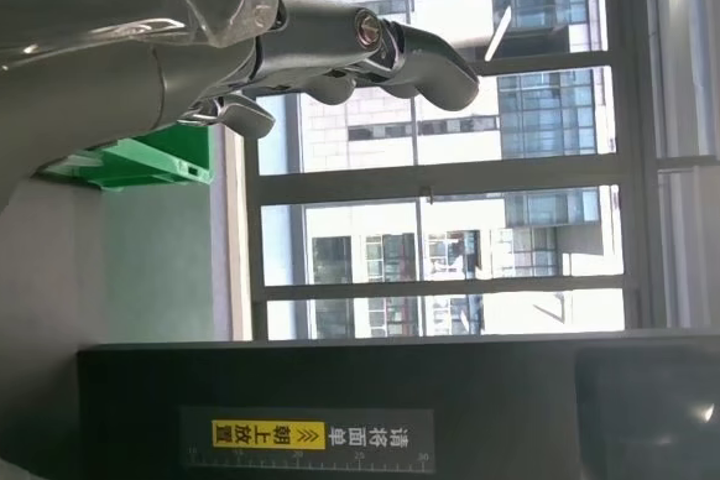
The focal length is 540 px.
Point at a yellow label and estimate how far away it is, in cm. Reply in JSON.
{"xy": [318, 437], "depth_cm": 37.4}
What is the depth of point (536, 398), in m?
0.346
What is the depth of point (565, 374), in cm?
34.3
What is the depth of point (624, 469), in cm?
33.7
